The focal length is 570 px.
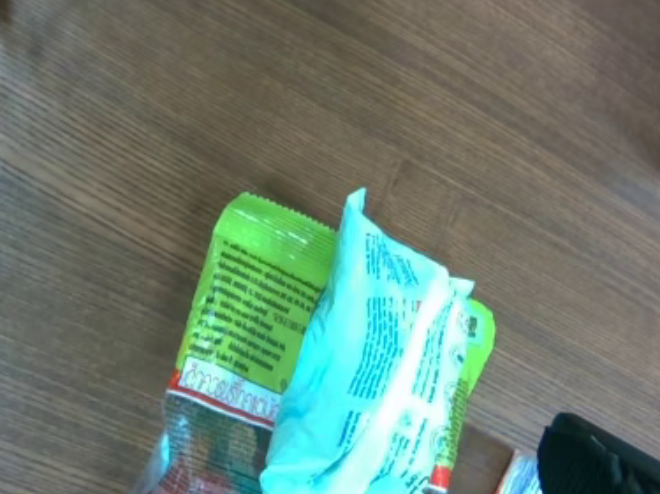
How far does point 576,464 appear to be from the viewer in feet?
0.295

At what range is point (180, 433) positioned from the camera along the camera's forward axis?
20.7cm

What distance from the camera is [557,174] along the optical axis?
324 mm

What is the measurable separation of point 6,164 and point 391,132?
17.7 cm

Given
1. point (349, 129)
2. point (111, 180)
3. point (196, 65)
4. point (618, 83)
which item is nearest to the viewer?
point (111, 180)

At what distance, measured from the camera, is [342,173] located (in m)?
0.274

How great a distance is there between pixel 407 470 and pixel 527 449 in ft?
0.365

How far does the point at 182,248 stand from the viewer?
0.777 feet

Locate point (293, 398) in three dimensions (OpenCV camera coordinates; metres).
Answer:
(-0.014, 0.054, 0.203)

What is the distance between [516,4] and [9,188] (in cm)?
28.6

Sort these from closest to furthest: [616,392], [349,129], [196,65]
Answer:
[196,65], [349,129], [616,392]

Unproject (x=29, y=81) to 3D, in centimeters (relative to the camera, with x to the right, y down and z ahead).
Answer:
(-12.5, -6.9, 22.3)

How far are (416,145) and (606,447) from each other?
223mm

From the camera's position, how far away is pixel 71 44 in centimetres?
23.3

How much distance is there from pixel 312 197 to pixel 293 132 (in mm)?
32

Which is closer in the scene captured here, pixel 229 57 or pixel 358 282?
pixel 358 282

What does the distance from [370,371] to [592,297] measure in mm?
167

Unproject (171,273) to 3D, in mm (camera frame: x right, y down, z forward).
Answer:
(-66, 11, 233)

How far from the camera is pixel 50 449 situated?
203 mm

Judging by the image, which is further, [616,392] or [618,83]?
[618,83]

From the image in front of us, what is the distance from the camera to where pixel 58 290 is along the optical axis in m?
0.214

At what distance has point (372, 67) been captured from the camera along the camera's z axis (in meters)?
0.291

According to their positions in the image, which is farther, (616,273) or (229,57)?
(616,273)
